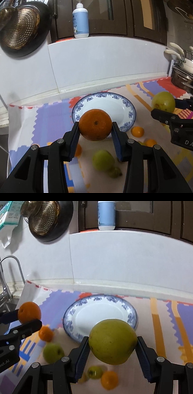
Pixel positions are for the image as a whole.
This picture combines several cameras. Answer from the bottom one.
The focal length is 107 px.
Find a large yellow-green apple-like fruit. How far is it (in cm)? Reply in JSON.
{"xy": [112, 341], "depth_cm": 9.0}
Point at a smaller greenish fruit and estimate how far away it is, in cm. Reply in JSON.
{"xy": [94, 372], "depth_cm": 16.7}
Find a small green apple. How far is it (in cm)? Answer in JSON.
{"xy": [53, 352], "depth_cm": 17.4}
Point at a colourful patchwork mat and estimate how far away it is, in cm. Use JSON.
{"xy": [189, 314], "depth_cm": 32.2}
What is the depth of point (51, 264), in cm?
37.3
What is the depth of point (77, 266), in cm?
36.7
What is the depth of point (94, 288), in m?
0.397
